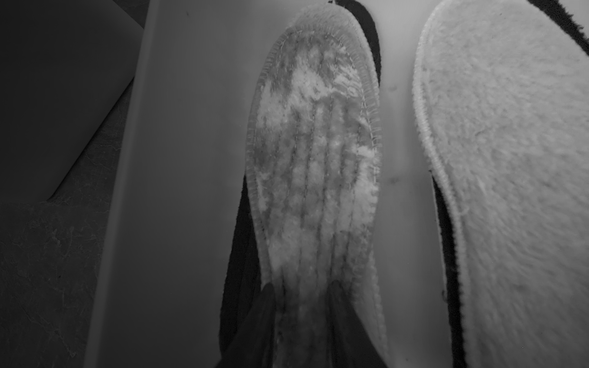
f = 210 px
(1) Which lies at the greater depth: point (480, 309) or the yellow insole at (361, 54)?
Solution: yellow insole at (361, 54)
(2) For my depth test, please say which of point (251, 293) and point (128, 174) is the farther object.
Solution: point (251, 293)
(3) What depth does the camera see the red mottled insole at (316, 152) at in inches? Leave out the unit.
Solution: 3.9
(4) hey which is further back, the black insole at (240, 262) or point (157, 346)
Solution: black insole at (240, 262)
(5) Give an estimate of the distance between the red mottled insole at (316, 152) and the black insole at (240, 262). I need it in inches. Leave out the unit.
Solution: 2.8
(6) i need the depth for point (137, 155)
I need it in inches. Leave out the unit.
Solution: 3.4
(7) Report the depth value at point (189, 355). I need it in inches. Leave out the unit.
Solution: 3.8
